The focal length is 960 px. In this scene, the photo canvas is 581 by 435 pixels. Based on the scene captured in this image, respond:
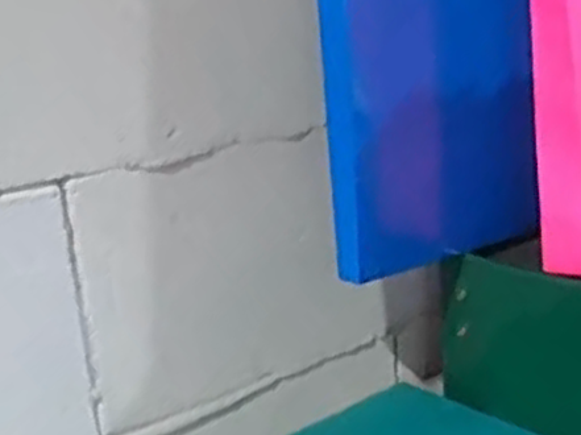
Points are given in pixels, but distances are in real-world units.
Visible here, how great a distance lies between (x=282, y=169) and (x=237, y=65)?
92mm

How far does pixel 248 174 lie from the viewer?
760 millimetres

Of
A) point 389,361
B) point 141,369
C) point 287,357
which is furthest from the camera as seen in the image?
point 389,361

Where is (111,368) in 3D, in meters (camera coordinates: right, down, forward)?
(-0.128, 0.109, 0.702)

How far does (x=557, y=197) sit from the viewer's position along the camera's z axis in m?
0.76

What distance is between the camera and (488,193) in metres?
0.84

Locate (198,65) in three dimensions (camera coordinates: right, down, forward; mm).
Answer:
(-67, -111, 720)

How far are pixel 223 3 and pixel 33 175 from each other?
192 mm

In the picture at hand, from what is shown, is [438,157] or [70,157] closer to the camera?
[70,157]

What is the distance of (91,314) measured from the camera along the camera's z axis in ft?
2.25

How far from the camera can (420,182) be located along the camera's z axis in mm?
855

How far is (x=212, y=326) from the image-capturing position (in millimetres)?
754

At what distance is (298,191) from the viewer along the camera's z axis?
31.33 inches

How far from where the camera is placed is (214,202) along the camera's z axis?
0.74 meters

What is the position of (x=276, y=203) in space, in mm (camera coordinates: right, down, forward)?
(-11, -11, 783)

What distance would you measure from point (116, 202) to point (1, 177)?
0.278 ft

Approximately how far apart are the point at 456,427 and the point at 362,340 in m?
0.12

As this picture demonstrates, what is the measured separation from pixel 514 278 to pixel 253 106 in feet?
0.85

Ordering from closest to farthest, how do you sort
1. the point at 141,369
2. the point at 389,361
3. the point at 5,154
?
the point at 5,154 → the point at 141,369 → the point at 389,361

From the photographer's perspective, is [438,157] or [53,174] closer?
[53,174]

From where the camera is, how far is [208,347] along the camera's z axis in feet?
2.47

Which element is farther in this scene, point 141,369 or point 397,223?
point 397,223

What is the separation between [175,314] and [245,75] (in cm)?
19.0
